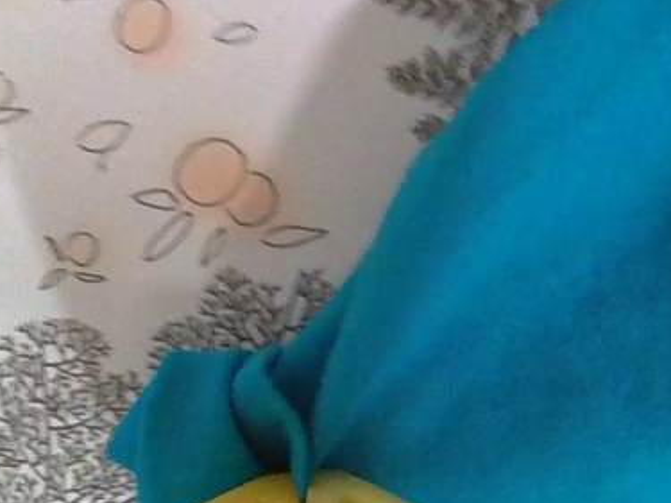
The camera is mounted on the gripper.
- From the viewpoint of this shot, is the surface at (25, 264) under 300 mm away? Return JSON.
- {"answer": true}
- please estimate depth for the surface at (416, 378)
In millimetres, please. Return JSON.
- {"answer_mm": 95}
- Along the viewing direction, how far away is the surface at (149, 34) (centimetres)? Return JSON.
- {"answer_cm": 10.2}
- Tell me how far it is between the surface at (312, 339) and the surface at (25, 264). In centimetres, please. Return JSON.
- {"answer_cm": 4.9}
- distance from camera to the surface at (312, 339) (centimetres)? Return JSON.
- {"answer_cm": 10.1}
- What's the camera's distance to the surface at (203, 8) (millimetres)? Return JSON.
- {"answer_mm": 101}
